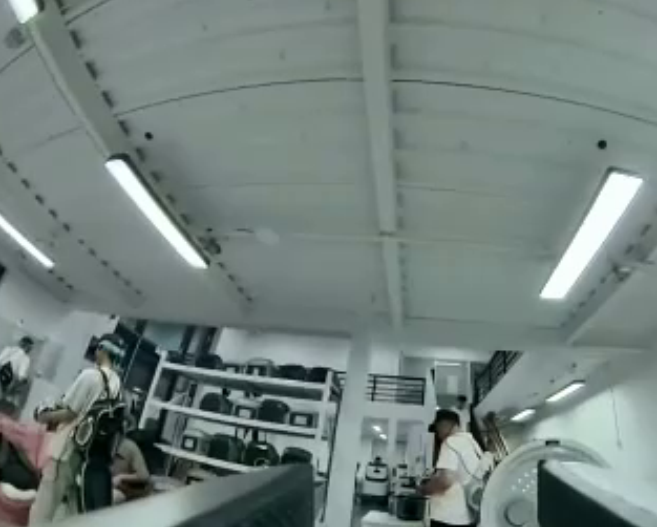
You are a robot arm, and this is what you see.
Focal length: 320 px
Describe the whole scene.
A tilted, wide view shows a large indoor space with a pale ceiling and long, bright light fixtures. Below, a few people stand near white shelves filled with dark items, and some of them wear backpacks. A railing can be seen further back.
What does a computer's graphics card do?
It processes and produces the images shown on the screen.
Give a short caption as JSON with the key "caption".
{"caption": "People near stocked shelves in a bright room with a pale ceiling"}
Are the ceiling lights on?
Yes, they are lit.
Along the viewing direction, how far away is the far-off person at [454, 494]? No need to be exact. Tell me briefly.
Looks like 160 centimeters.
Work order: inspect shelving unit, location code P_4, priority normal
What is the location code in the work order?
The location code is P_4.
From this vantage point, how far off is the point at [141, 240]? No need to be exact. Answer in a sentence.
I'd say 343 centimeters.
